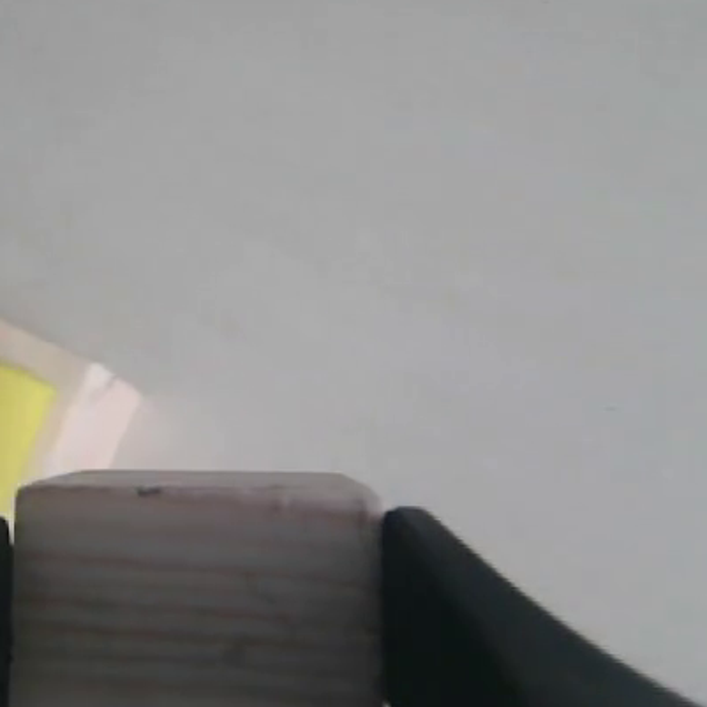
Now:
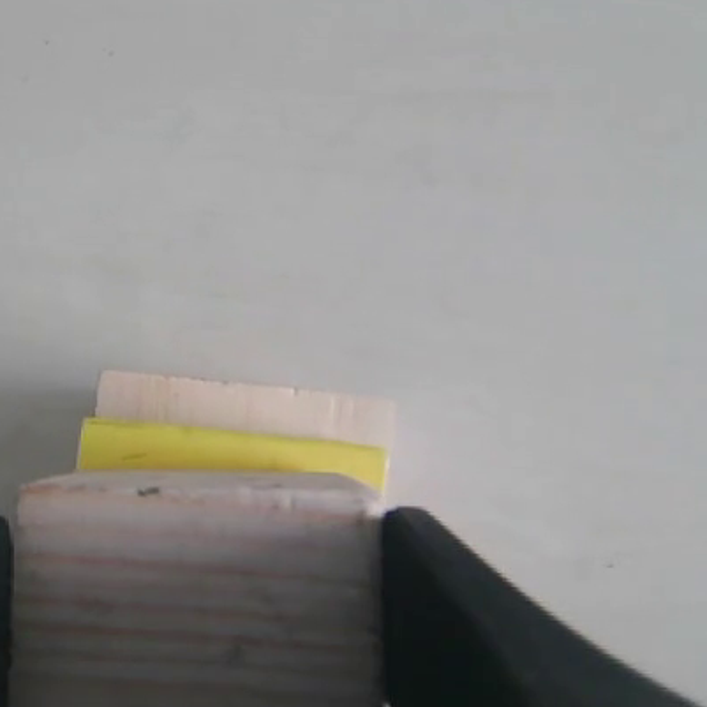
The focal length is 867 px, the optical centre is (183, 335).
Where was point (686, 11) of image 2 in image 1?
[514, 159]
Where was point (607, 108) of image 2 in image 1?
[420, 217]
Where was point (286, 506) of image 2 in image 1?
moved
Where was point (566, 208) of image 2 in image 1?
[357, 287]
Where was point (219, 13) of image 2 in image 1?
[151, 46]
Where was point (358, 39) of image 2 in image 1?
[249, 101]
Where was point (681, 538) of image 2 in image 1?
hidden
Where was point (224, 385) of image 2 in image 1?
out of view
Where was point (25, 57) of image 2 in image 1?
out of view
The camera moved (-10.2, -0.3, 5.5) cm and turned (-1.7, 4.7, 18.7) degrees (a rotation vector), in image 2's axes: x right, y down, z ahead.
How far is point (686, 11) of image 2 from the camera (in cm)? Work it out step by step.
Match in image 1: (514, 159)
Lens distortion: small
With the camera's turn undone = (514, 159) rotated by (1.7, -4.7, -18.7) degrees = (362, 53)
Shift in x = 362 − 686 = -324 px
Pixels from centre = 362 − 183 = 179 px
Depth = (focal length × move right − pixels from centre × move ahead) ÷ shift = (867 × (-10.2) − 179 × 5.5) ÷ (-324) = (-8843.4 − 984.5) ÷ (-324) = -9827.9 ÷ (-324) = 30.3 cm
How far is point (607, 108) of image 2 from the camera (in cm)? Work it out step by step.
Match in image 1: (420, 217)
Lens distortion: small
With the camera's turn undone = (420, 217) rotated by (1.7, -4.7, -18.7) degrees = (294, 136)
Shift in x = 294 − 607 = -313 px
Pixels from centre = 294 − 183 = 111 px
Depth = (focal length × move right − pixels from centre × move ahead) ÷ shift = (867 × (-10.2) − 111 × 5.5) ÷ (-313) = (-8843.4 − 610.5) ÷ (-313) = -9453.9 ÷ (-313) = 30.2 cm
